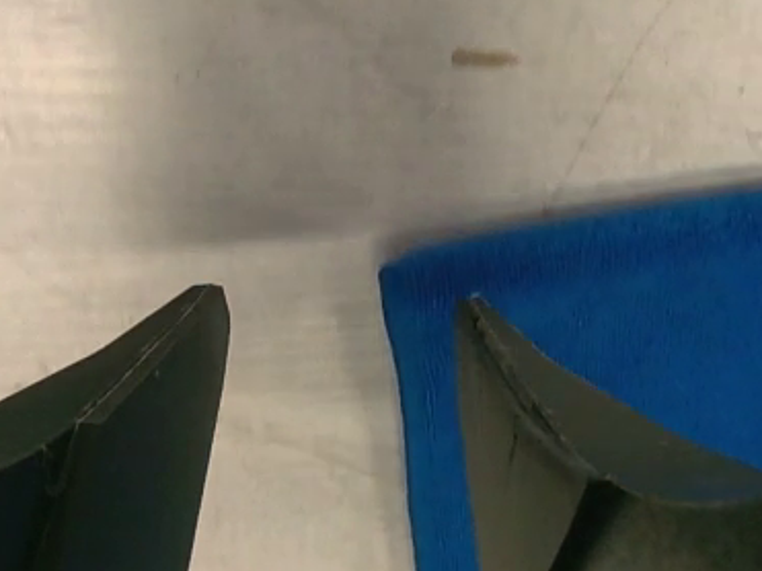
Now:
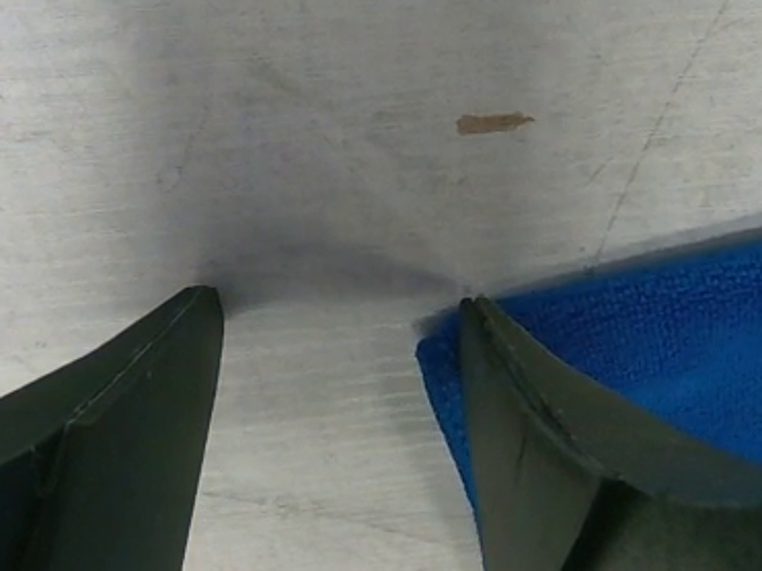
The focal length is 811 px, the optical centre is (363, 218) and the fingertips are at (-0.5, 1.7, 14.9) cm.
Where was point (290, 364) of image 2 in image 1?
[262, 282]
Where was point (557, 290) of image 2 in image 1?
[515, 230]
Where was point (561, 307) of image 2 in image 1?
[517, 244]
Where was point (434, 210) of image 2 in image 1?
[418, 139]
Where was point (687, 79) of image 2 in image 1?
[648, 39]
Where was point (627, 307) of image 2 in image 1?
[573, 249]
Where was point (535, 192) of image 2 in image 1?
[509, 129]
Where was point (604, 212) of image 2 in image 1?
[567, 155]
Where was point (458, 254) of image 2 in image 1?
[433, 182]
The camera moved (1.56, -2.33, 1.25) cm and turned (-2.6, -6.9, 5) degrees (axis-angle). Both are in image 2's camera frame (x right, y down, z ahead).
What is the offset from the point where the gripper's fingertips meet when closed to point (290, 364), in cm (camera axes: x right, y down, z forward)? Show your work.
In image 1: (262, 282)
Lens distortion: small
Corrected for the turn = (262, 282) rotated by (2.6, 6.9, -5) degrees = (365, 249)
Shift in y = 249 - 364 = -115 px
Pixels from centre = 249 - 218 = 31 px
Depth = (focal length × move down - pixels from centre × move ahead) / shift = (811 × (-2.33) - 31 × 1.25) / (-115) = (-1889.63 - 38.75) / (-115) = -1928.38 / (-115) = 16.8 cm
Right of the camera = (x - centre x) × depth / focal length = (290 - 363) × 16.8 / 811 = -1.5 cm
Down from the camera = (y - centre y) × depth / focal length = (364 - 218) × 16.8 / 811 = 3.0 cm
Offset = (right, down, depth) - fingertips = (-1.5, 3.0, 16.8) - (-0.5, 1.7, 14.9) = (-1.0, 1.3, 1.9) cm
Would the fingertips close on that exact spot? no
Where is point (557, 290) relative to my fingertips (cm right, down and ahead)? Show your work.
In image 1: (515, 230)
Lens distortion: small
Corrected for the turn = (515, 230) rotated by (2.6, 6.9, -5) degrees = (618, 175)
Shift in y = 175 - 290 = -115 px
Pixels from centre = 175 - 218 = -43 px
Depth = (focal length × move down - pixels from centre × move ahead) / shift = (811 × (-2.33) - (-43) × 1.25) / (-115) = (-1889.63 - (-53.75)) / (-115) = -1835.88 / (-115) = 16.0 cm
Right of the camera = (x - centre x) × depth / focal length = (557 - 363) × 16.0 / 811 = 3.8 cm
Down from the camera = (y - centre y) × depth / focal length = (290 - 218) × 16.0 / 811 = 1.4 cm
Offset = (right, down, depth) - fingertips = (3.8, 1.4, 16.0) - (-0.5, 1.7, 14.9) = (4.3, -0.3, 1.1) cm
Would the fingertips close on that exact spot? maybe
